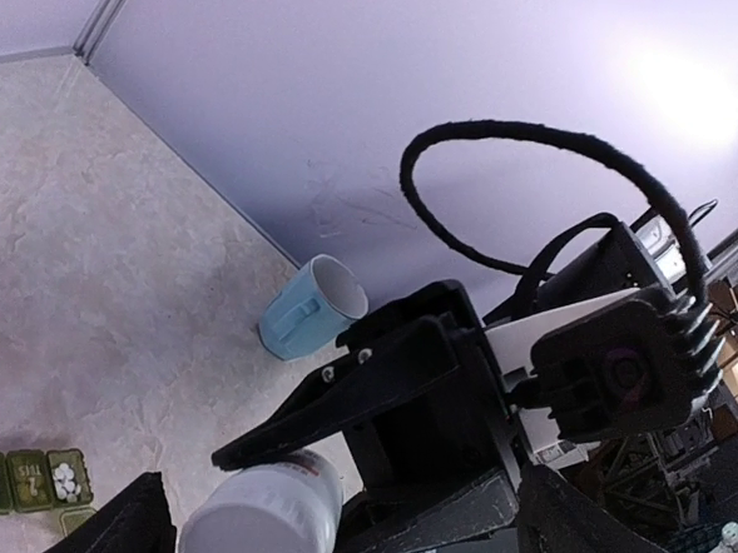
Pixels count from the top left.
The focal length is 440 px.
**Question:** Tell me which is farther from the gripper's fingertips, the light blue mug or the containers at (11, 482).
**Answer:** the light blue mug

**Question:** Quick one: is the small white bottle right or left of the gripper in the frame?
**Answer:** left

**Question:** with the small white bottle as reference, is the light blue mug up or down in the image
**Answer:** up

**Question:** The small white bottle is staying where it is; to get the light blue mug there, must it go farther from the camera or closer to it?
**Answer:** closer

